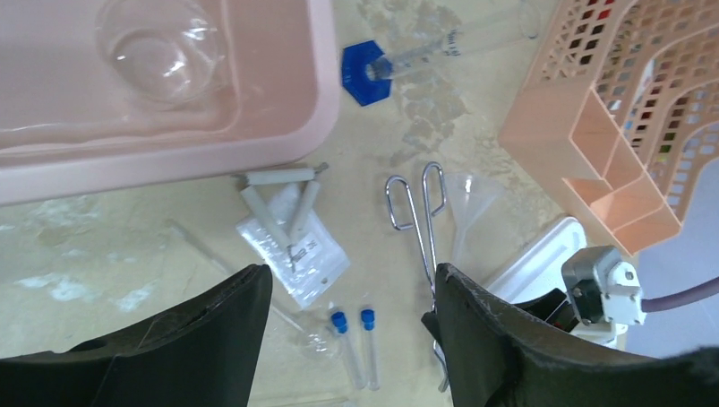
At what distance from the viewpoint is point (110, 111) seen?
0.25 m

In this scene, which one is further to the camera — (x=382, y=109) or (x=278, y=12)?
(x=382, y=109)

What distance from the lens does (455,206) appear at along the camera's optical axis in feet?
1.37

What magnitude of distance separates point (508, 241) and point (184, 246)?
367 millimetres

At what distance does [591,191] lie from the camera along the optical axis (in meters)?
0.49

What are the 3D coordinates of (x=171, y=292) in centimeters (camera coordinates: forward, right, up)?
(27.9, -13.5, -6.4)

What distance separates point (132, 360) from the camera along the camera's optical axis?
0.206 feet

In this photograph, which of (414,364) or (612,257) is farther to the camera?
(414,364)

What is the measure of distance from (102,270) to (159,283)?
3.6cm

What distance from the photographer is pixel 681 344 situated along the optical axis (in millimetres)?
622

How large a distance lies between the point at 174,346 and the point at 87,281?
227 millimetres

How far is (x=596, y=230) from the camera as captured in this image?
53.6cm

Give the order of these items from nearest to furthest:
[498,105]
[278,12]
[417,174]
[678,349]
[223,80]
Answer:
[278,12], [223,80], [417,174], [498,105], [678,349]

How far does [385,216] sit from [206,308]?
0.28 meters

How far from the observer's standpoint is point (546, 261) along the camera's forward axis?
1.621ft

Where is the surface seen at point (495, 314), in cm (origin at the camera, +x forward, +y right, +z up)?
(9.1, 3.3, -2.7)

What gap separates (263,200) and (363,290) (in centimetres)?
13.0

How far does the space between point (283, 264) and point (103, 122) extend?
0.524 feet

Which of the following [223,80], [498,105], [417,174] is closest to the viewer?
[223,80]

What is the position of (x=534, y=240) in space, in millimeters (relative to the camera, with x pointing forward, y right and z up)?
(499, 231, -49)

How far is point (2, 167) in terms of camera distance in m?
0.12

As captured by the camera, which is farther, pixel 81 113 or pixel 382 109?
pixel 382 109

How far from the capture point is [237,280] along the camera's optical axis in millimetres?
121
